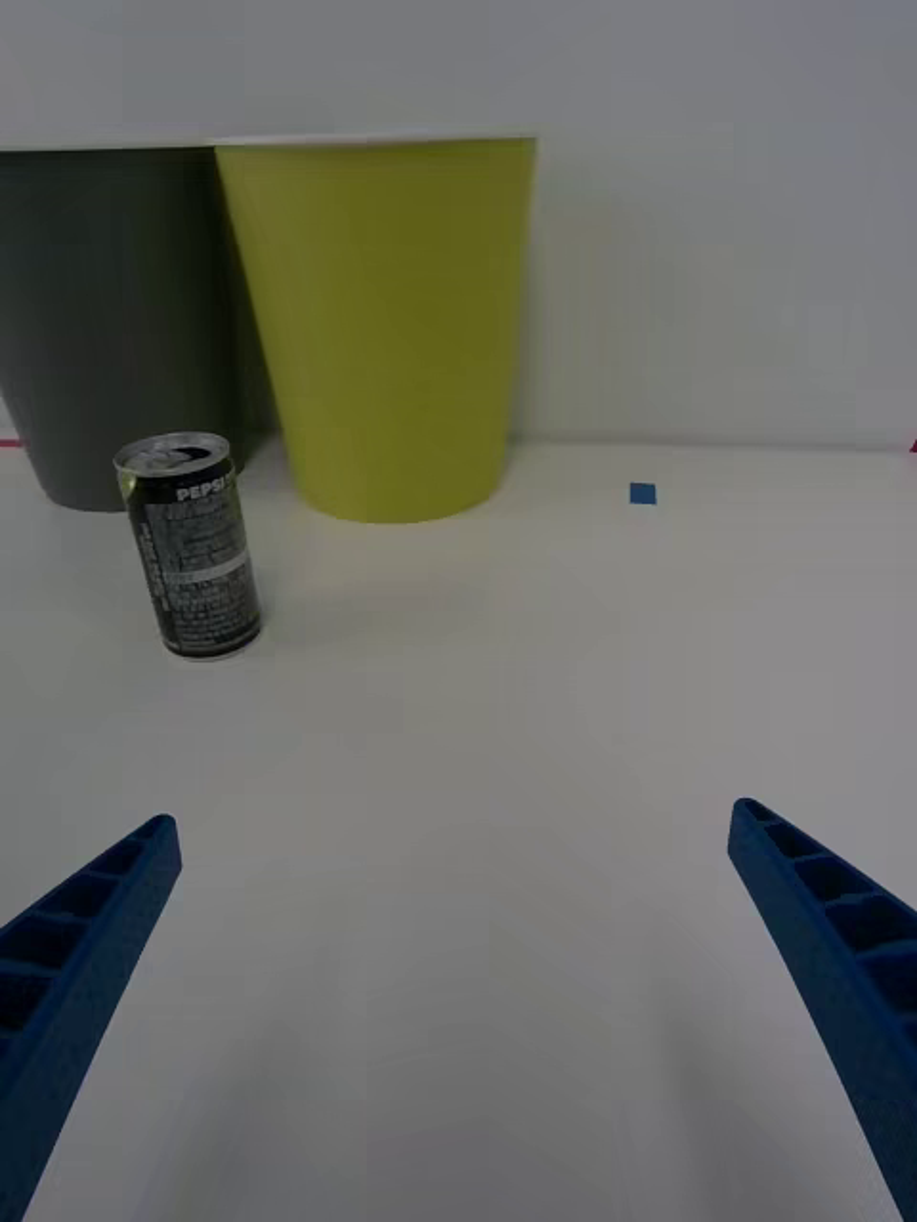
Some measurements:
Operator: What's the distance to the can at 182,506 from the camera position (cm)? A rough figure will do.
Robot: Somewhere near 34 centimetres.
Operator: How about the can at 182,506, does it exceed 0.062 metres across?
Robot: No.
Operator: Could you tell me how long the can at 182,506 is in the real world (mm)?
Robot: Roughly 112 millimetres at its longest.
